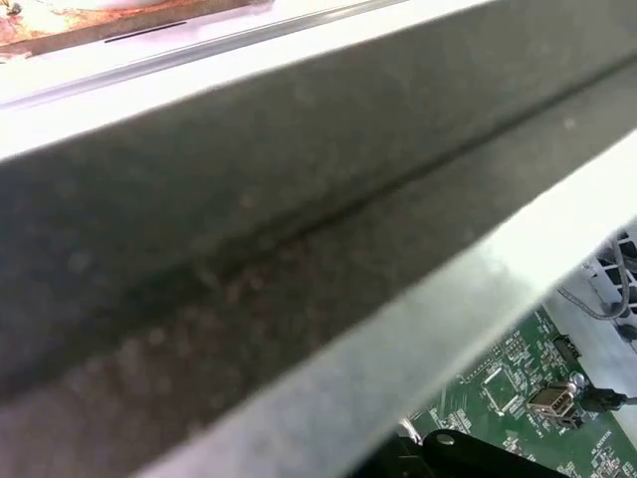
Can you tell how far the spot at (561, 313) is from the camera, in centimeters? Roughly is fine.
around 22 cm
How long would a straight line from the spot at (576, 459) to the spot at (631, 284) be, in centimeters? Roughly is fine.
around 11 cm
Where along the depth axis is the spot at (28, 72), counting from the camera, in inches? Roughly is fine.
around 7 in
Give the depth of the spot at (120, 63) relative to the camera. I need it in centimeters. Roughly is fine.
around 20 cm
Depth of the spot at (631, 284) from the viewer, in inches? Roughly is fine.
around 9 in
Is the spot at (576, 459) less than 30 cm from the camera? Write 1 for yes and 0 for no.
1
